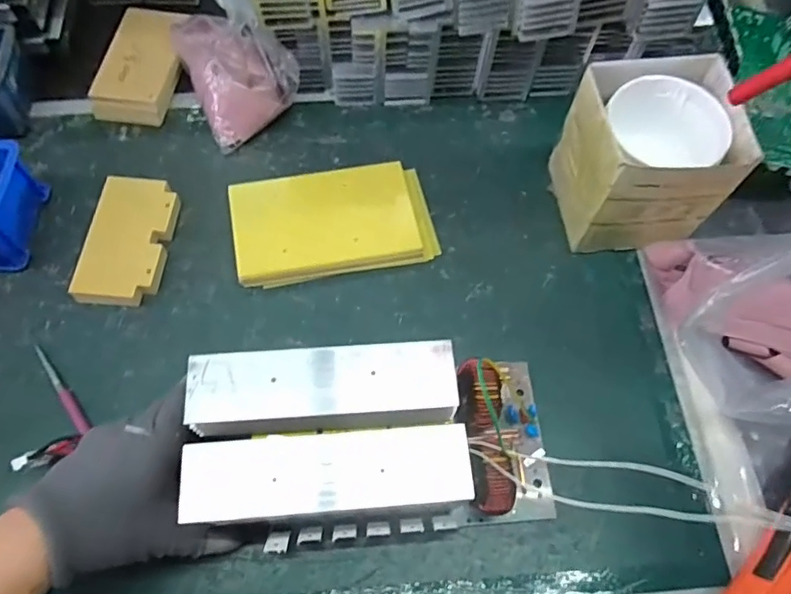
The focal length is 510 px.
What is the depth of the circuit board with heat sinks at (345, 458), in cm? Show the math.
Opposite edges: (181, 461), (541, 439)
True size: about 24.8 cm
Size in the image = sqrt((541 - 181)^2 + (461 - 439)^2) = 361 px
Depth = focal length * true size / size in the image = 510 * 24.8 / 361 = 35.0 cm
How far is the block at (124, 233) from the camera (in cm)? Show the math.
Opposite edges: (143, 178), (109, 305)
True size: about 11.4 cm
Size in the image = sqrt((143 - 109)^2 + (305 - 178)^2) = 131 px
Depth = focal length * true size / size in the image = 510 * 11.4 / 131 = 44.4 cm
